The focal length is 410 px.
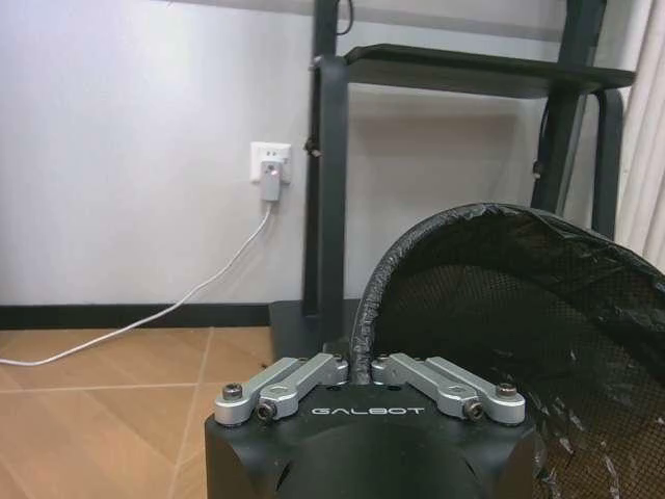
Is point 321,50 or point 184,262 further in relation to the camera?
point 184,262

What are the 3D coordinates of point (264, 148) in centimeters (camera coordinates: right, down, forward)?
(-15.0, -23.2, 88.2)

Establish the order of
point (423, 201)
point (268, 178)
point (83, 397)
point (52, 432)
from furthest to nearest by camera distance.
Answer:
point (423, 201)
point (268, 178)
point (83, 397)
point (52, 432)

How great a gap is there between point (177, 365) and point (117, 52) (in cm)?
62.6

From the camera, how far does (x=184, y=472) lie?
57.1 cm

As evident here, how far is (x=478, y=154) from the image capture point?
3.168ft

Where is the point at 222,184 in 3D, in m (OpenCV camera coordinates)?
(-0.243, -0.155, 0.894)

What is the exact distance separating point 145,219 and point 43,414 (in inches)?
16.20

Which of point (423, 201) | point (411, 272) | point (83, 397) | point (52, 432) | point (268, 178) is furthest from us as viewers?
point (423, 201)

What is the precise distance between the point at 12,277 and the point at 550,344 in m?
1.038

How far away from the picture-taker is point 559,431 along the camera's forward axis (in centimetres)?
25.1

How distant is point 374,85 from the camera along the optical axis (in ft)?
2.894

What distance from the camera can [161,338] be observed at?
2.992 feet

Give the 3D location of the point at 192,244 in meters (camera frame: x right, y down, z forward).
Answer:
(-0.318, -0.024, 0.921)

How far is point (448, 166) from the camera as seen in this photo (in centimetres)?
96.3

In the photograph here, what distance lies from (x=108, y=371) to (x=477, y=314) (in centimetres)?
75.9

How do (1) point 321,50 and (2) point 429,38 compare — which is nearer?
(1) point 321,50

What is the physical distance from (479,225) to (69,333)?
3.189 ft

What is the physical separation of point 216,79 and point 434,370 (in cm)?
82.6

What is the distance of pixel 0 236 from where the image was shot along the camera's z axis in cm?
85.2

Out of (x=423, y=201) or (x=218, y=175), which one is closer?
(x=218, y=175)

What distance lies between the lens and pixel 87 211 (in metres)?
0.866

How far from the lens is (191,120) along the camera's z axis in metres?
0.846
